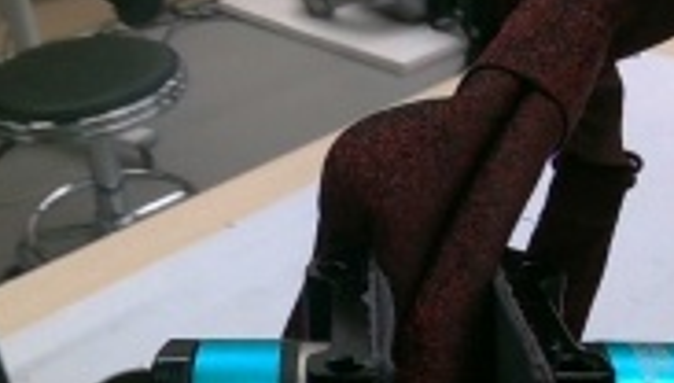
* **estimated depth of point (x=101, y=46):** 1.355 m
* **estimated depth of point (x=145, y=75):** 1.243 m
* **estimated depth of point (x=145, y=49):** 1.339 m
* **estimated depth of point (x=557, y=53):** 0.091 m
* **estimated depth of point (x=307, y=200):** 0.470 m
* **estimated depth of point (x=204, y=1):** 2.864 m
